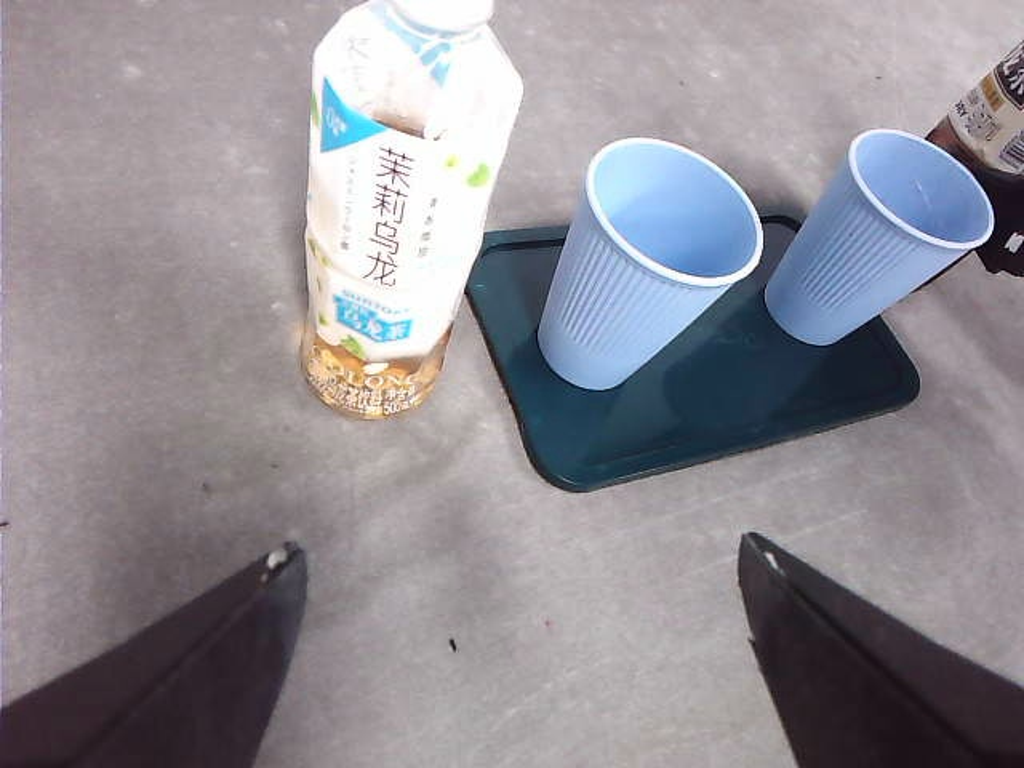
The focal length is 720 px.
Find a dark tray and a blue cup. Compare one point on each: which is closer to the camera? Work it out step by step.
Dark tray: pixel (733, 388), depth ≈ 42.8 cm
Blue cup: pixel (893, 248), depth ≈ 38.1 cm
Comparison: 38.1 < 42.8
Closer: blue cup
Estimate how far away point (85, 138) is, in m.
0.391
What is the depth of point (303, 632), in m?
0.294
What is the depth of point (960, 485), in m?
0.446
